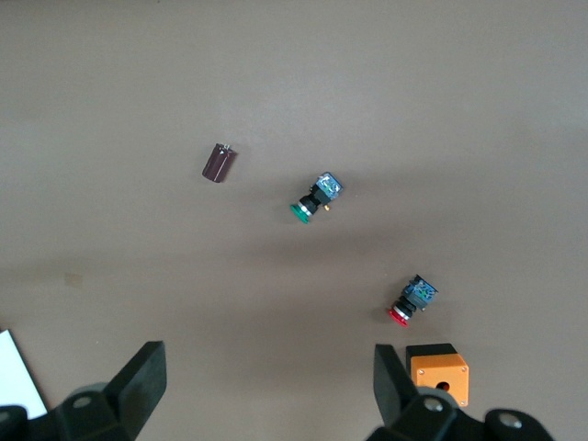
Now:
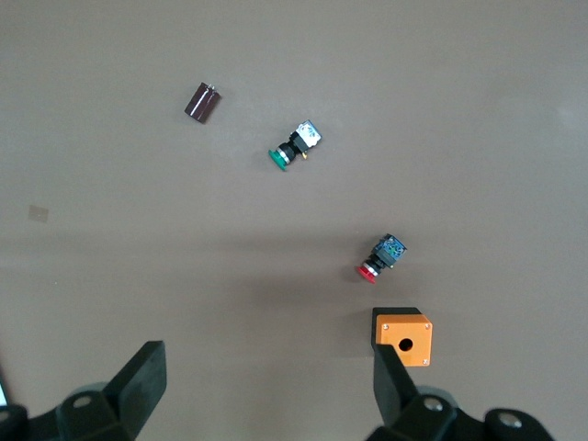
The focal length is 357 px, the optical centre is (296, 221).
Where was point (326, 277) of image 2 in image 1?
[357, 320]
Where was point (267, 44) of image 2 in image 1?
[279, 96]
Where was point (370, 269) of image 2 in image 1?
[401, 313]
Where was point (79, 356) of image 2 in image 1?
hidden
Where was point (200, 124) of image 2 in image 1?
[217, 183]
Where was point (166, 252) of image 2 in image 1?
[197, 307]
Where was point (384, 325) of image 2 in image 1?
[419, 370]
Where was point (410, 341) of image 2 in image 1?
[446, 384]
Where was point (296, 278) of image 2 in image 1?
[327, 324]
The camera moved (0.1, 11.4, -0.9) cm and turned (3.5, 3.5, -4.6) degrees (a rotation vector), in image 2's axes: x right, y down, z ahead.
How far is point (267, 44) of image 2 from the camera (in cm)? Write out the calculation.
In image 1: (279, 96)
Lens distortion: small
Corrected for the turn = (279, 96) rotated by (-3.5, -3.5, 4.6) degrees = (267, 118)
Shift in y = 118 - 44 = 74 px
Pixels from centre = 118 - 221 = -103 px
Depth = (focal length · move down - pixels from centre · move ahead) / shift = (357 · 11.4 - (-103) · (-0.9)) / 74 = (4069.8 - 92.7) / 74 = 3977.1 / 74 = 53.7 cm
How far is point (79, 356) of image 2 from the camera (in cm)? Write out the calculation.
In image 1: hidden, so can't triangulate
Depth ≈ 60.0 cm
